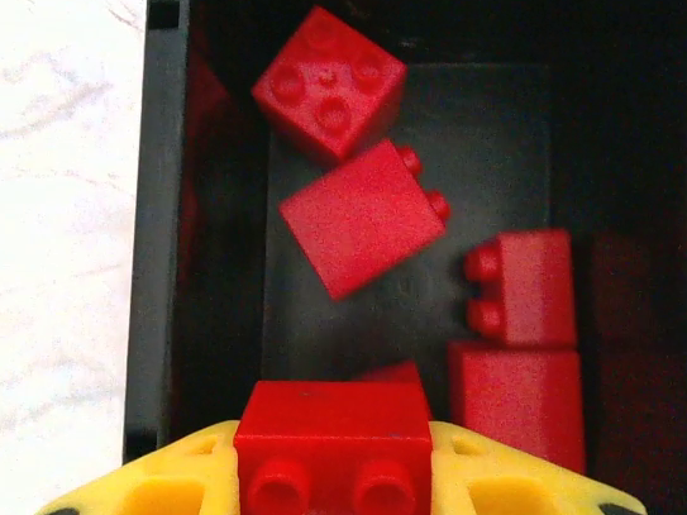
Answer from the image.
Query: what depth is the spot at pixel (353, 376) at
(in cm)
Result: 17 centimeters
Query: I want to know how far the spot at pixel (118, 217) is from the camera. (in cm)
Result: 18 centimeters
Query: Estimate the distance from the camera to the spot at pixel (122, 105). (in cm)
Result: 19 centimeters
